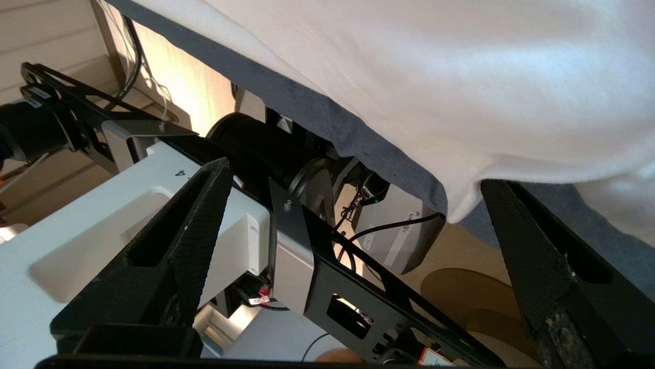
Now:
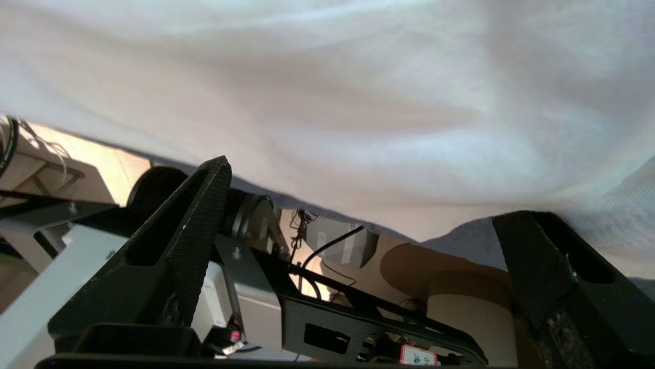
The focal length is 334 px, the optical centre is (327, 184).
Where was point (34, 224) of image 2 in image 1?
[129, 131]
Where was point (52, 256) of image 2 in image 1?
[134, 161]
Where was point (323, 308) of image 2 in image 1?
[355, 281]
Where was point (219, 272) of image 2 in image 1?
[267, 218]
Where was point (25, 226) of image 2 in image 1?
[122, 131]
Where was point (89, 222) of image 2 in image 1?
[171, 141]
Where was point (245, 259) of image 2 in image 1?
[294, 213]
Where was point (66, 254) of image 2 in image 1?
[142, 164]
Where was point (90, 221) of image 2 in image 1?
[172, 141]
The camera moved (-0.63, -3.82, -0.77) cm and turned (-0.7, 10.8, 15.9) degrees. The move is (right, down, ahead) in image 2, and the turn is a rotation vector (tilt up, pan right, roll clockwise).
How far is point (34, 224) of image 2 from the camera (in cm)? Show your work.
Same point in image 1: (129, 131)
Lens distortion: small
With the camera's turn undone = (129, 131) rotated by (0.7, -10.8, -15.9) degrees = (23, 193)
Shift in y = 193 - 224 = -31 px
Pixels from centre = 193 - 184 = 9 px
Depth = (focal length · move down - pixels from centre · move ahead) / shift = (334 · (-3.82) - 9 · (-0.77)) / (-31) = (-1275.88 - (-6.93)) / (-31) = -1268.95 / (-31) = 40.9 cm
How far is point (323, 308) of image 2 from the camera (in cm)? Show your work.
Same point in image 1: (355, 281)
Lens distortion: small
With the camera's turn undone = (355, 281) rotated by (0.7, -10.8, -15.9) degrees = (317, 274)
Shift in y = 274 - 308 = -34 px
Pixels from centre = 274 - 184 = 90 px
Depth = (focal length · move down - pixels from centre · move ahead) / shift = (334 · (-3.82) - 90 · (-0.77)) / (-34) = (-1275.88 - (-69.3)) / (-34) = -1206.58 / (-34) = 35.5 cm
